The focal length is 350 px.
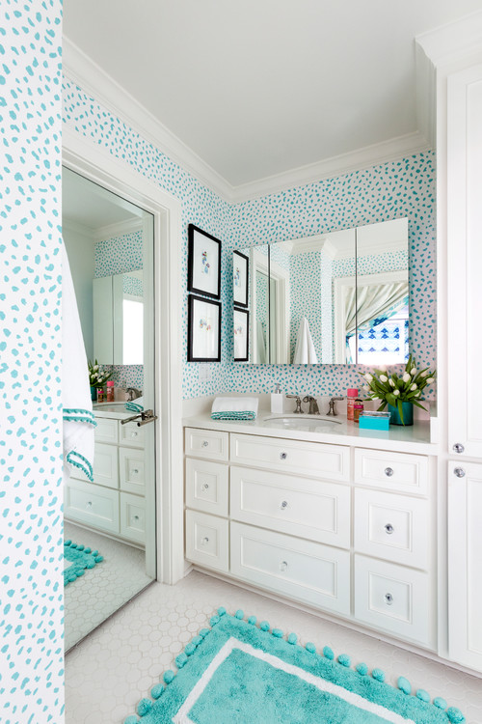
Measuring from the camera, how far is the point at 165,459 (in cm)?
210

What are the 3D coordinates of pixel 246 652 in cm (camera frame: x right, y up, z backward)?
(2, -131, -159)

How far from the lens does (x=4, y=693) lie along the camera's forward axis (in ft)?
2.24

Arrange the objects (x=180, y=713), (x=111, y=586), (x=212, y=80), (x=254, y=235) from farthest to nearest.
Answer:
1. (x=254, y=235)
2. (x=111, y=586)
3. (x=212, y=80)
4. (x=180, y=713)

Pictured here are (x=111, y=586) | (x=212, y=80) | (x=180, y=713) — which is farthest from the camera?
(x=111, y=586)

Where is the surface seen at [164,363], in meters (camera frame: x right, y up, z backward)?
(-0.45, -0.01, -2.08)

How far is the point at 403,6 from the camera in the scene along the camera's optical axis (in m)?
1.31

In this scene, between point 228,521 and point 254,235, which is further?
point 254,235

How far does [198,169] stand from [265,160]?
17.3 inches

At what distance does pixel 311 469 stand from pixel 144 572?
4.03 ft

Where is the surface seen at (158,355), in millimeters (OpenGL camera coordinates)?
(-493, 37, -2102)

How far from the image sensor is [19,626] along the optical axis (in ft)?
2.34

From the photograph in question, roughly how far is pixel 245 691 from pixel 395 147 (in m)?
2.79

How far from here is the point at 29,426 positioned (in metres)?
0.75

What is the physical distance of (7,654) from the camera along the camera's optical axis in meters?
0.69

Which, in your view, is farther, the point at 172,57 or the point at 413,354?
the point at 413,354

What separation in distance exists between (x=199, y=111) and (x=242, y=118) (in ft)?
0.76

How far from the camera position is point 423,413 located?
203cm

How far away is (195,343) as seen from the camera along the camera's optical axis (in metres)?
2.28

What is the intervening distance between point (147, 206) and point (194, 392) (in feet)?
3.80

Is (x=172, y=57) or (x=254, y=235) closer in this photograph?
(x=172, y=57)

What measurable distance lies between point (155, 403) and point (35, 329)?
139 cm

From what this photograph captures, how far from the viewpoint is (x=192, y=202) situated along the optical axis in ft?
7.51
